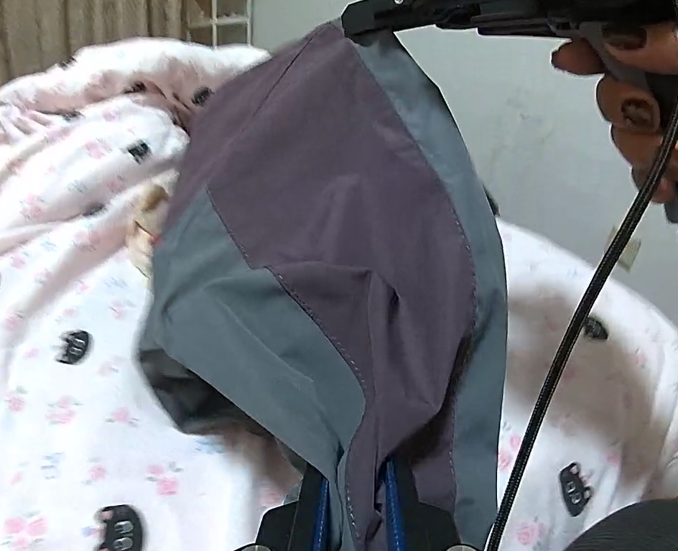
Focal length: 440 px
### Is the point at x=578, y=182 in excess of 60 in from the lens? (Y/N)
N

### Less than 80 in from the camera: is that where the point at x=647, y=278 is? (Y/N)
Y

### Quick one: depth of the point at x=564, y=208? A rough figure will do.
46 in

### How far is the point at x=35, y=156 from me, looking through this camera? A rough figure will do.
15 in

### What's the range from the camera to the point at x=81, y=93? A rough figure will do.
18 in

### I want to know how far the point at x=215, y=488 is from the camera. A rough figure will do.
8 in

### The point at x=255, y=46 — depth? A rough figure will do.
72 in

